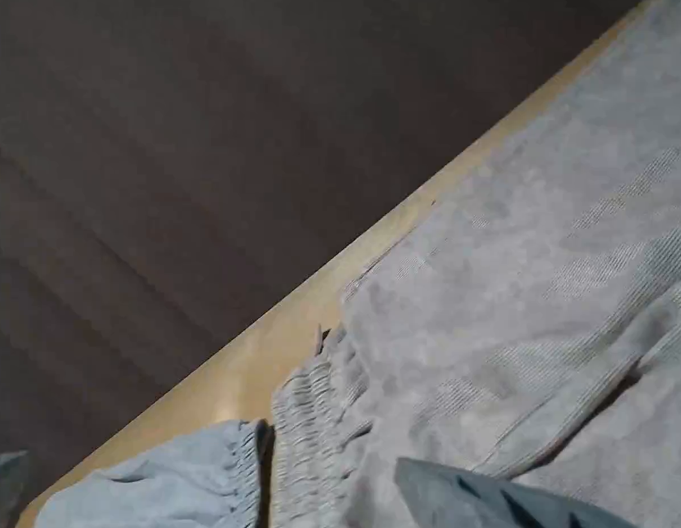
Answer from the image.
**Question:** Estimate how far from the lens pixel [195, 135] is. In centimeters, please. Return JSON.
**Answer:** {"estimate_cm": 98.0}

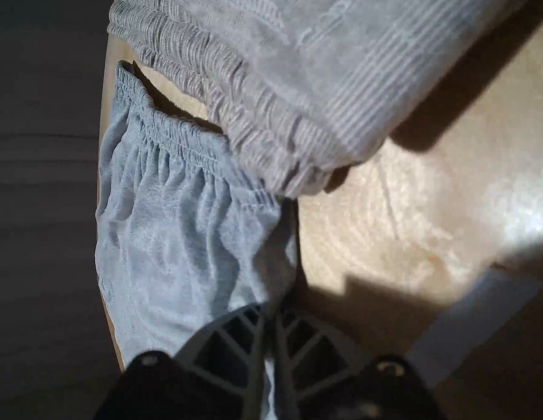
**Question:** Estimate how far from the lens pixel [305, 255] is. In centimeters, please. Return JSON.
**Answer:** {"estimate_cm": 10.3}

